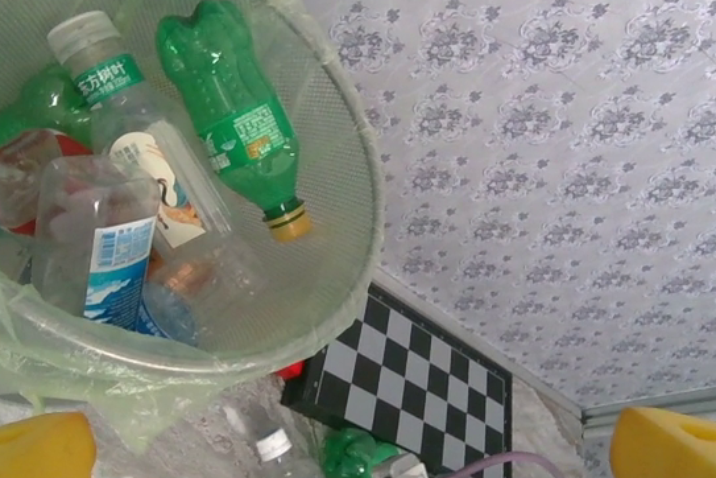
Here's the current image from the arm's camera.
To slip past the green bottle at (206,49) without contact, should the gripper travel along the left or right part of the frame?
right
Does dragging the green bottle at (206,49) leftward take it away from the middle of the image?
yes
